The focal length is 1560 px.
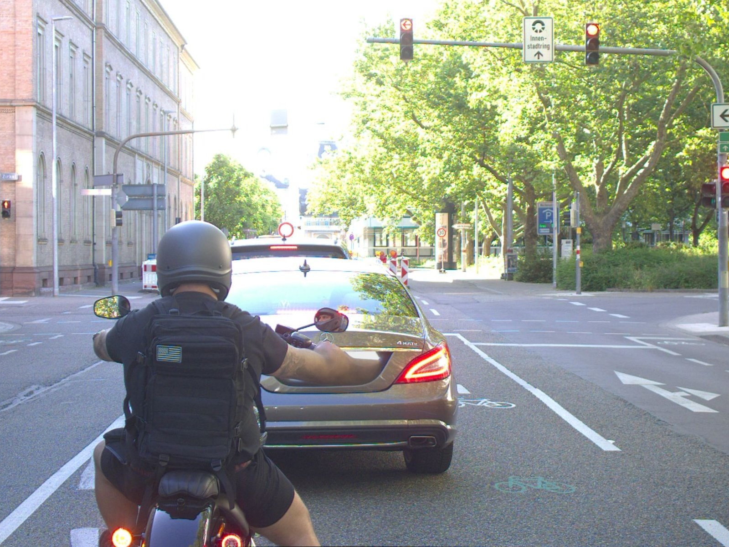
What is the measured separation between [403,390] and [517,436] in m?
3.43

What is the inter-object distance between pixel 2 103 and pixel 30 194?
9.55ft

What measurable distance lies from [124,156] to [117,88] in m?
3.36

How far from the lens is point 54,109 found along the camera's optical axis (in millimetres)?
49232

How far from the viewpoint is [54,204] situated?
50.6 m

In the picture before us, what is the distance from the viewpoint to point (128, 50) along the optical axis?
211 ft

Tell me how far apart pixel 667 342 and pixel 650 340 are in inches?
11.6

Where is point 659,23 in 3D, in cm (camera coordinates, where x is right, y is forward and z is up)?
(916, 4866, 770)

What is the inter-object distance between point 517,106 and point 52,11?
1798 centimetres

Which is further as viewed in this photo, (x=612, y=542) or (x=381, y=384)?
(x=381, y=384)

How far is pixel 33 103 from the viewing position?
158 feet

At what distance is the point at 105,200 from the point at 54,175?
30.6 feet

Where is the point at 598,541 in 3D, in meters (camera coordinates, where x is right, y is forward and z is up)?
(1.22, 8.17, -1.39)

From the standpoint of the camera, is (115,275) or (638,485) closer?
(638,485)

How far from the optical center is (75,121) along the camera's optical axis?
5297 centimetres

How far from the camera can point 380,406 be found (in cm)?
936

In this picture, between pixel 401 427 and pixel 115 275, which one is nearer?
pixel 401 427

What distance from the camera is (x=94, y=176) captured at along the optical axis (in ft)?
188

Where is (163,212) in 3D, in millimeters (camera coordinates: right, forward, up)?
(-9953, 77214, 2992)

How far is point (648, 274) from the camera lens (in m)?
53.7

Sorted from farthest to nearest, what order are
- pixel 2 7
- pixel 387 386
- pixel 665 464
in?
pixel 2 7 > pixel 665 464 > pixel 387 386

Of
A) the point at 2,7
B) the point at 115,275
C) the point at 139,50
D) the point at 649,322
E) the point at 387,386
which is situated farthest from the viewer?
the point at 139,50

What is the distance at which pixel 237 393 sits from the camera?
4.88m
